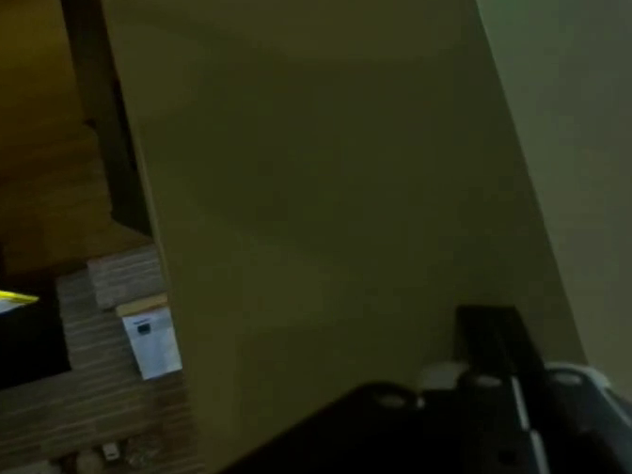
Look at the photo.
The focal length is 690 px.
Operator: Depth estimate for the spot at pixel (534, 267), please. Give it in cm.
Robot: 16.4
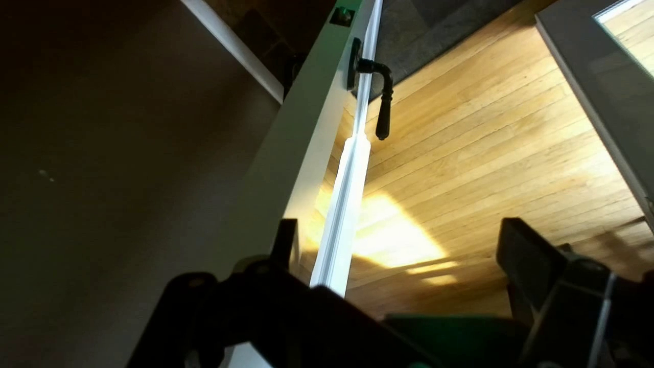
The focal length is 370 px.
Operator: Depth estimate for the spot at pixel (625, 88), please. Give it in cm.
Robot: 76.9
